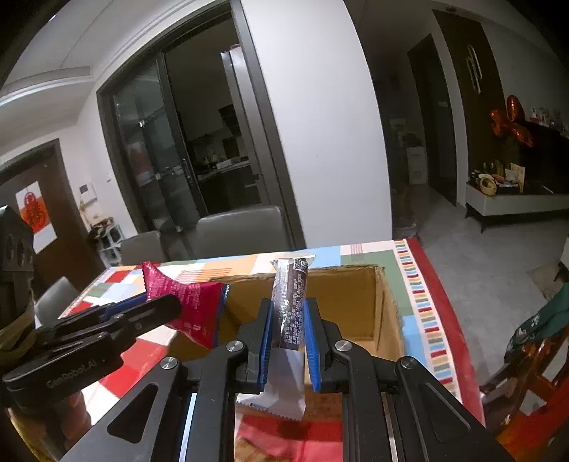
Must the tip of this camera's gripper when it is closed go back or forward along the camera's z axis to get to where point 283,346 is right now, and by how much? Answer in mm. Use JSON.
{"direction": "back", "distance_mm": 25}

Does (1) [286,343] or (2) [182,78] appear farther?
(2) [182,78]

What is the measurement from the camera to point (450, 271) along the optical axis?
4.191 feet

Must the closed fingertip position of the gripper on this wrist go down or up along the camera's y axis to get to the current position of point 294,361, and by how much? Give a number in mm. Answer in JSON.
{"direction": "down", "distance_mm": 23}

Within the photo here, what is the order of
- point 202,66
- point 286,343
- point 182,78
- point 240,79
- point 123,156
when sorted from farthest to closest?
1. point 182,78
2. point 202,66
3. point 123,156
4. point 240,79
5. point 286,343

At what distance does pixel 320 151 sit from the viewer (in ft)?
3.854

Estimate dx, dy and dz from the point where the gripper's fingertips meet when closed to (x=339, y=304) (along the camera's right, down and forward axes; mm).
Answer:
(68, 43, 152)

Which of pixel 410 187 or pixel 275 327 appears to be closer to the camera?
pixel 275 327

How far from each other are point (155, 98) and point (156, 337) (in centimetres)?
173.8

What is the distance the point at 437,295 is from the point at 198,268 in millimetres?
658

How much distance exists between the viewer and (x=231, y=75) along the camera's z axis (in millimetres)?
1202

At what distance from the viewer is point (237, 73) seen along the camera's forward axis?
116.0 centimetres

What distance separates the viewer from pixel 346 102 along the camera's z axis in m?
0.992

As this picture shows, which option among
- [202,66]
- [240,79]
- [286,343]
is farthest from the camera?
[202,66]

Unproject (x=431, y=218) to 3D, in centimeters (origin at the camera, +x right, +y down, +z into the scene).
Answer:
(154.9, -28.9, 199.3)

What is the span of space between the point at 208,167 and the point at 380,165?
3.141m

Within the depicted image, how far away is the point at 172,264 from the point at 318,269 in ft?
2.200

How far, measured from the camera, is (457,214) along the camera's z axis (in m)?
1.902

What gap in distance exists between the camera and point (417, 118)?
98.61 inches

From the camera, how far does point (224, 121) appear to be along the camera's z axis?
10.153 feet

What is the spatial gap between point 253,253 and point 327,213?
0.782 meters

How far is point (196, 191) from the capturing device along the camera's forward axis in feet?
5.118

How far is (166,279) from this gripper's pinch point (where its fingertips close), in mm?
94

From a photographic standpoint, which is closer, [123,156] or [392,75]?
[123,156]

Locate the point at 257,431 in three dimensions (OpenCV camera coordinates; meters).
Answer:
(-0.041, 0.257, 0.217)

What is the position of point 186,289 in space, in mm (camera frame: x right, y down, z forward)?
(-77, 34, 152)

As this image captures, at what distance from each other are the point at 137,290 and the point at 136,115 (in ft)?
5.266
